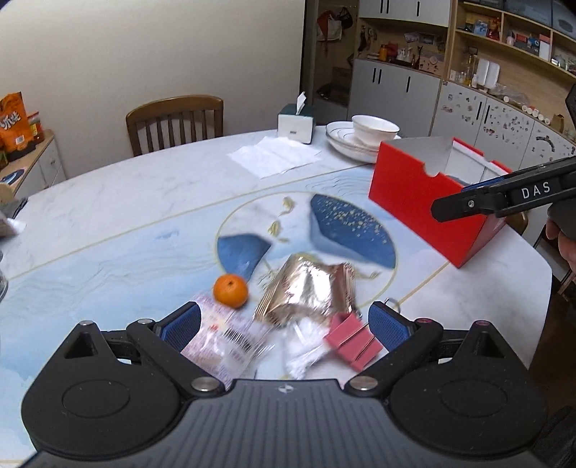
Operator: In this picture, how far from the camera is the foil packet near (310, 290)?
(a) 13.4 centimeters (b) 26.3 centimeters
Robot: b
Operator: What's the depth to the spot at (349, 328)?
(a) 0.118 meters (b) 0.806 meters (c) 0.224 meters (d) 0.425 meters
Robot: c
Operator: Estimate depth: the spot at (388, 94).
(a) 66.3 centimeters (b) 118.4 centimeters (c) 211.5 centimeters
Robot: c
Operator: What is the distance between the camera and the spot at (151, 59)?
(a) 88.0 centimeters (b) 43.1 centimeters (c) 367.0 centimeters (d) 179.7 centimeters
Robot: a
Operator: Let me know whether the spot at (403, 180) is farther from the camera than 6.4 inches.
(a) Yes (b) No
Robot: a
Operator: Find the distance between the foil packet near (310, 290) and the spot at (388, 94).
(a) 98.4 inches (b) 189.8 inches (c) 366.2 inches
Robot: a
